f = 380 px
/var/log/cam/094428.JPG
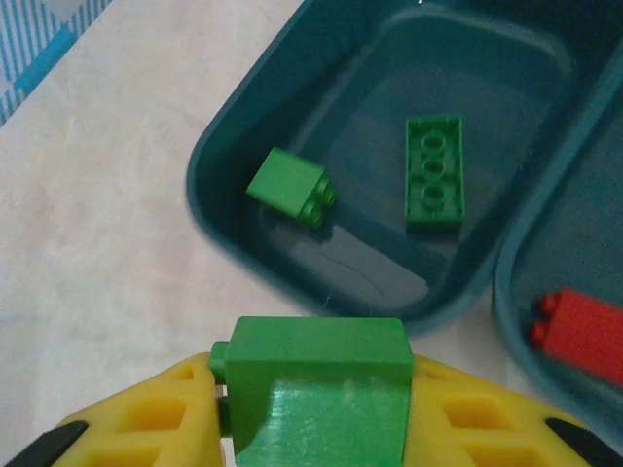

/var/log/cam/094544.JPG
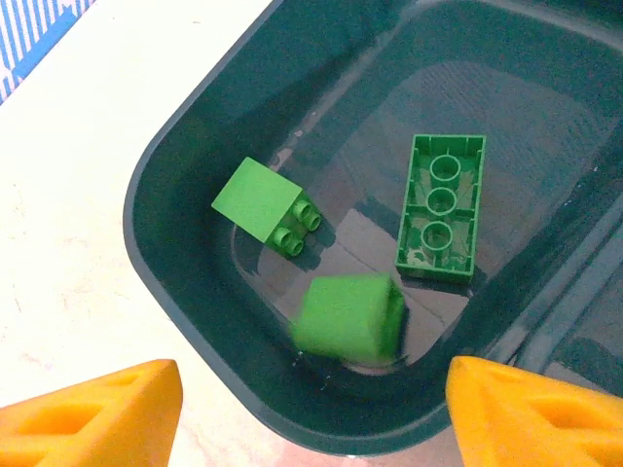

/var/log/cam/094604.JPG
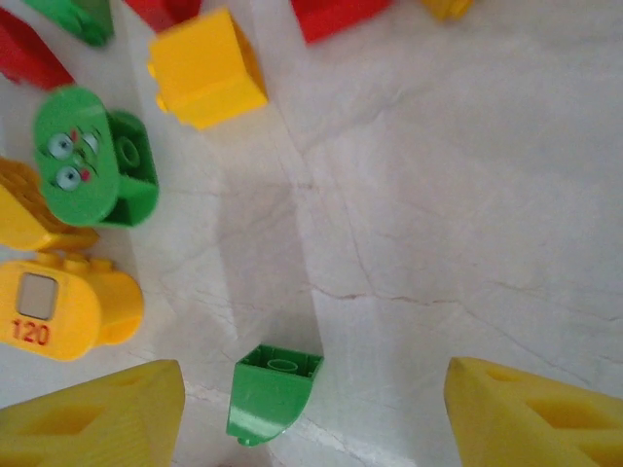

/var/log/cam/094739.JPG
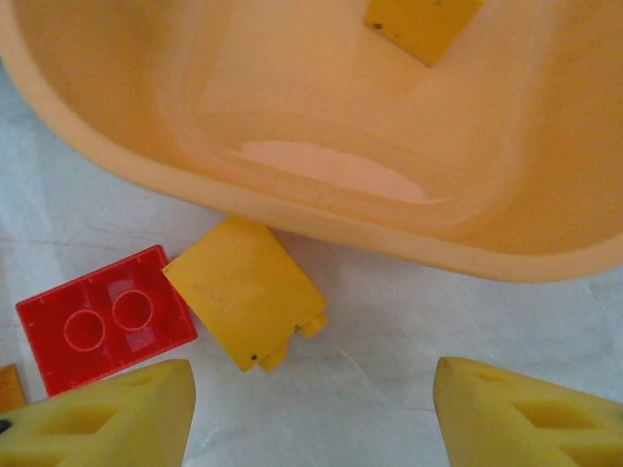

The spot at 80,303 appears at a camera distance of 4.6 in.
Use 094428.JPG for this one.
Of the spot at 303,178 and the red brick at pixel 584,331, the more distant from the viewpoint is the spot at 303,178.
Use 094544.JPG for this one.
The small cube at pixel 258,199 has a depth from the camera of 7.2 in.
